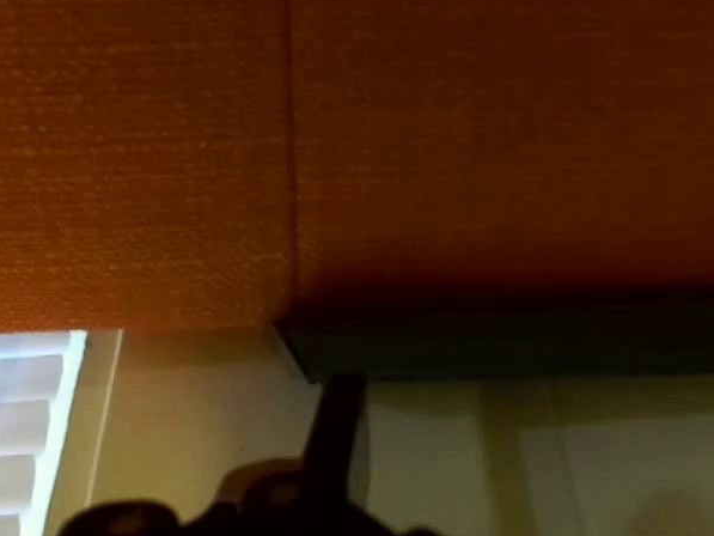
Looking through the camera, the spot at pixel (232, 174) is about twenty-two centimetres away.
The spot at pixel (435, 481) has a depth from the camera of twenty-five centimetres.
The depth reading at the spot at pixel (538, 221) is twenty-two centimetres.
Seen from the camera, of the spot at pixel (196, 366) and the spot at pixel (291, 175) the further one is the spot at pixel (196, 366).
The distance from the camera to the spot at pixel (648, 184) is twenty-two centimetres.
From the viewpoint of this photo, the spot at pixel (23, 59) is twenty-one centimetres away.
